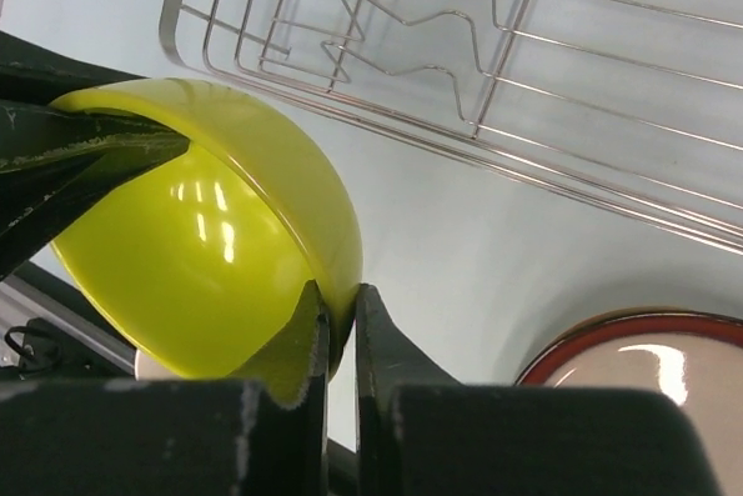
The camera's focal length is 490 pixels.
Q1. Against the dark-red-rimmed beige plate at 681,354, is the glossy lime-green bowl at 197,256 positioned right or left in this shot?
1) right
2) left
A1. 2) left

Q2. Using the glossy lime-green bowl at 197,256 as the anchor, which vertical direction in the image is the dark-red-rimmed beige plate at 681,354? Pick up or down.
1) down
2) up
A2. 1) down

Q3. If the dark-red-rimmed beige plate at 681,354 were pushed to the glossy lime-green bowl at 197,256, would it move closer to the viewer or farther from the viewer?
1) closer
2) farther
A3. 1) closer

